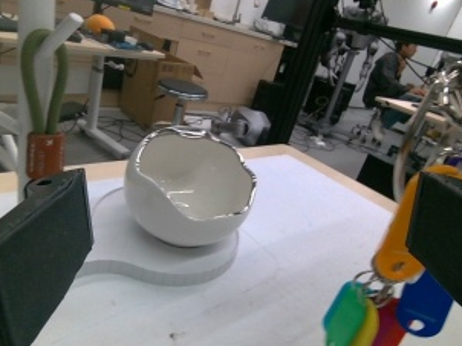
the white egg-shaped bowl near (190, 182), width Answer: That'd be about 123 mm.
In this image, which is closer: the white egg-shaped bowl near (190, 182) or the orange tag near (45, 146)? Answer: The orange tag is closer to the camera.
